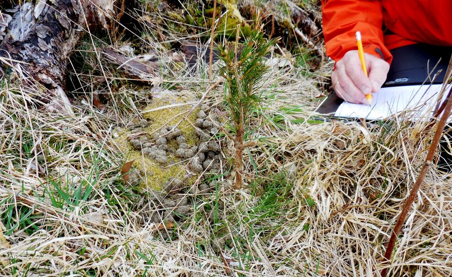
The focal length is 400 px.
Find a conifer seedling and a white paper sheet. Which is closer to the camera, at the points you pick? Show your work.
Conifer seedling: pixel (244, 85), depth ~ 56.1 cm
White paper sheet: pixel (396, 103), depth ~ 69.4 cm
Compare the depths: 56.1 < 69.4
Closer: conifer seedling
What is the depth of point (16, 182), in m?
0.55
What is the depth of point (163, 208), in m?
0.61
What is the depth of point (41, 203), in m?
0.53
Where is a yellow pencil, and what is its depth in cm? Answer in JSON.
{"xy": [362, 62], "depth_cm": 74.6}
